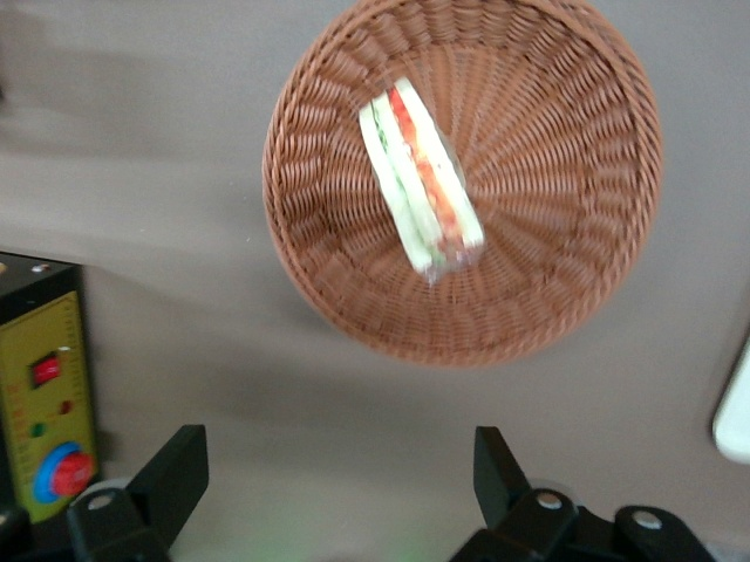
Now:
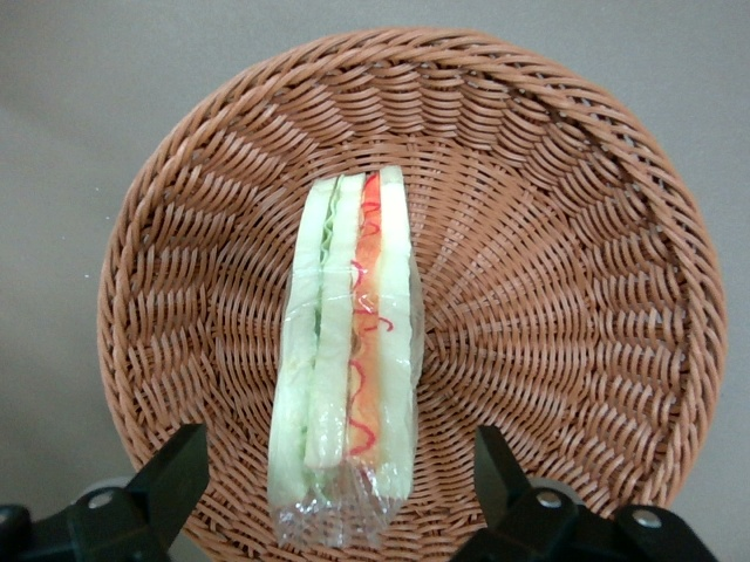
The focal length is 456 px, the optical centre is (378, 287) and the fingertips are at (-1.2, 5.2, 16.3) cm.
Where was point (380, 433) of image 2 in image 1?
[456, 215]
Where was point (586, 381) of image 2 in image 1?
[586, 197]
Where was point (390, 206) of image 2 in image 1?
[411, 103]
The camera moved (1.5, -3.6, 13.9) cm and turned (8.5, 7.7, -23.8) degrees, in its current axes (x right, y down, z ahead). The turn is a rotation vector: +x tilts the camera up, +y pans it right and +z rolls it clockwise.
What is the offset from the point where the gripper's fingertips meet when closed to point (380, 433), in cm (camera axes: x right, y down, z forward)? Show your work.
Match in image 1: (456, 215)
Lens distortion: small
Without the rotation = (456, 215) rotated by (-8.5, -7.7, 23.8) degrees = (403, 306)
Parallax in y = 306 - 433 = -127 px
Pixels from centre = 306 - 287 = 19 px
Depth = (focal length * move down - pixels from centre * move ahead) / parallax = (456 * (-3.6) - 19 * 13.9) / (-127) = (-1641.6 - 264.1) / (-127) = -1905.7 / (-127) = 15.0 cm
Right of the camera = (x - centre x) * depth / focal length = (380 - 378) * 15.0 / 456 = 0.1 cm
Down from the camera = (y - centre y) * depth / focal length = (433 - 287) * 15.0 / 456 = 4.8 cm
Offset = (right, down, depth) - fingertips = (0.1, 4.8, 15.0) - (-1.2, 5.2, 16.3) = (1.3, -0.4, -1.3) cm
Would the fingertips close on that exact spot? yes
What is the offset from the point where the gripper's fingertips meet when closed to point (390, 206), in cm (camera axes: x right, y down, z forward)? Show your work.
Match in image 1: (411, 103)
Lens distortion: small
Without the rotation = (411, 103) rotated by (-8.5, -7.7, 23.8) degrees = (405, 192)
Parallax in x = 405 - 390 = 15 px
Pixels from centre = 405 - 378 = 27 px
Depth = (focal length * move right - pixels from centre * move ahead) / parallax = (456 * 1.5 - 27 * 13.9) / 15 = (684 - 375.3) / 15 = 308.7 / 15 = 20.6 cm
Right of the camera = (x - centre x) * depth / focal length = (390 - 378) * 20.6 / 456 = 0.5 cm
Down from the camera = (y - centre y) * depth / focal length = (206 - 287) * 20.6 / 456 = -3.7 cm
Offset = (right, down, depth) - fingertips = (0.5, -3.7, 20.6) - (-1.2, 5.2, 16.3) = (1.7, -8.9, 4.3) cm
Would the fingertips close on that exact spot? no
